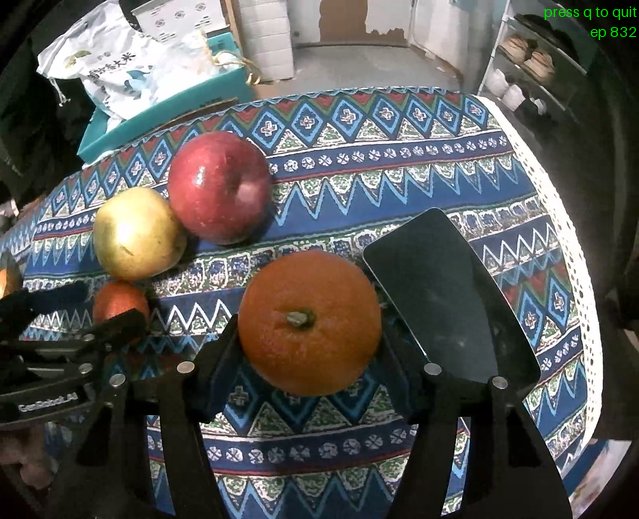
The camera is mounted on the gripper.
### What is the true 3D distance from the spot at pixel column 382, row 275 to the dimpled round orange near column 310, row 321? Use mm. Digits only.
81

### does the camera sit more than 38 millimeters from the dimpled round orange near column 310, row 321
yes

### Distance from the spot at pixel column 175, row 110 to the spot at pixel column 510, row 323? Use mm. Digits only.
494

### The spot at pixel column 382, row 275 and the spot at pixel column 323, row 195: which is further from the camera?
spot at pixel column 323, row 195

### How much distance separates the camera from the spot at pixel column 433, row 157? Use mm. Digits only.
183

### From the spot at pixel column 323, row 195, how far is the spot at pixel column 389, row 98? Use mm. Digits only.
126

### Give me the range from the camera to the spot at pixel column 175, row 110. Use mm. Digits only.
307

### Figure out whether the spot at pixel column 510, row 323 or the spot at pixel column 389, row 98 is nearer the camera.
spot at pixel column 510, row 323

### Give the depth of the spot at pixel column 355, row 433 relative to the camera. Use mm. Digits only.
118

